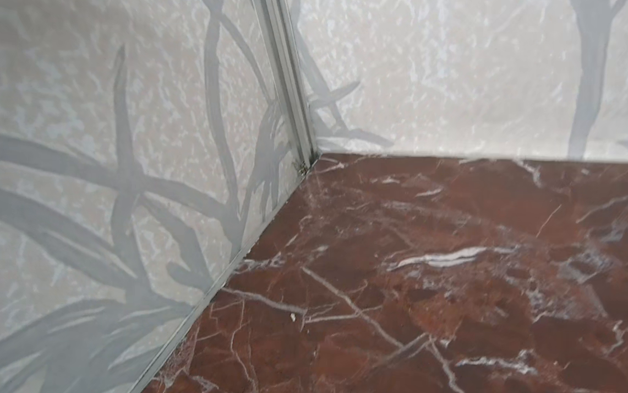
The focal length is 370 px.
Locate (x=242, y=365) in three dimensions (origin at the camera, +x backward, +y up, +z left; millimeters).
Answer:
(-317, -138, 61)

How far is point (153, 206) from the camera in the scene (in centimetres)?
40.3

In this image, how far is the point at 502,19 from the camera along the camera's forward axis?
1.431ft

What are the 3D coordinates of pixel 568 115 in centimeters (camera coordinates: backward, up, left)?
(-45.4, 9.4, -32.0)

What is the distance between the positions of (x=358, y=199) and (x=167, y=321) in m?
0.263

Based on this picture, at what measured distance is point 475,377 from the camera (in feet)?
0.859

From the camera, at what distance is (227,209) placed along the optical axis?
501mm

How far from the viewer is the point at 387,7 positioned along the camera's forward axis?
484 mm

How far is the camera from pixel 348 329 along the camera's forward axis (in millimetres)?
322

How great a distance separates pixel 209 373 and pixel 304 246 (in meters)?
0.161

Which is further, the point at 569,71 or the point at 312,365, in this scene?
the point at 569,71

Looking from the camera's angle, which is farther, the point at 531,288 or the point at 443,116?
the point at 443,116

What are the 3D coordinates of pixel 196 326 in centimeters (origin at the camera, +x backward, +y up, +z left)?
(-36.5, -12.1, 11.5)

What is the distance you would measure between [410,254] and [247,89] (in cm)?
30.8

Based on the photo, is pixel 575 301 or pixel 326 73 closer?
pixel 575 301

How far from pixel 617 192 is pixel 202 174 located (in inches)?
18.32

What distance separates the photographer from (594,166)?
16.55 inches

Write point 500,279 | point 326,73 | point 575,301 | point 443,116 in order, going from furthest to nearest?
point 326,73, point 443,116, point 500,279, point 575,301

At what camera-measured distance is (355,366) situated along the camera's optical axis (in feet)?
0.958

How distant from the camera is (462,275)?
339 millimetres

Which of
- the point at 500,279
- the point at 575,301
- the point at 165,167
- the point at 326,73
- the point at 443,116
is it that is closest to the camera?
the point at 575,301

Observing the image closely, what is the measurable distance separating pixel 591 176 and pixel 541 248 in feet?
0.443

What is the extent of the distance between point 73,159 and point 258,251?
197 millimetres
